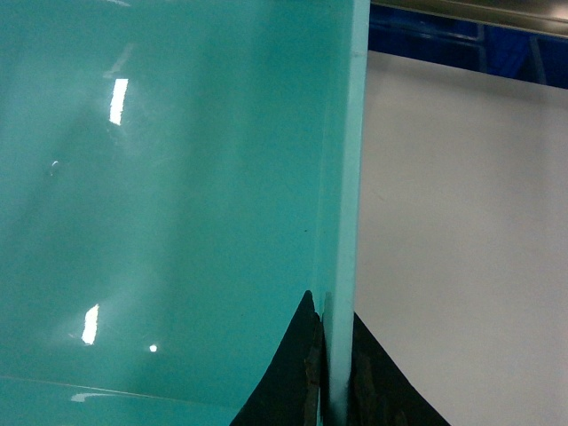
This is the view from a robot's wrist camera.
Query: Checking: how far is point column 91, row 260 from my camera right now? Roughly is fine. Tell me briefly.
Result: 179 mm or so.
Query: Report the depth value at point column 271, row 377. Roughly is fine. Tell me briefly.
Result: It's roughly 67 mm from the lens.
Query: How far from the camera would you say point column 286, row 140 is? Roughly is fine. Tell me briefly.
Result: Maybe 188 mm.
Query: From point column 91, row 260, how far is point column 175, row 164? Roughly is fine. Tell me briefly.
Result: Somewhere around 64 mm.
